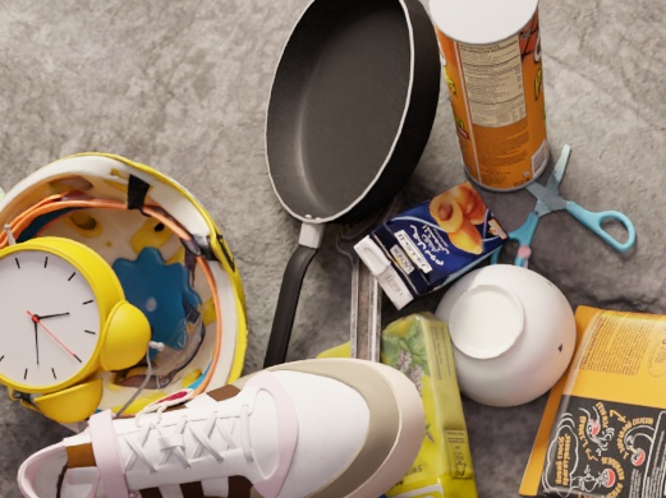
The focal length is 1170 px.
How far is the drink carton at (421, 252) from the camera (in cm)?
91.9
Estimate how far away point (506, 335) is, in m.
0.885
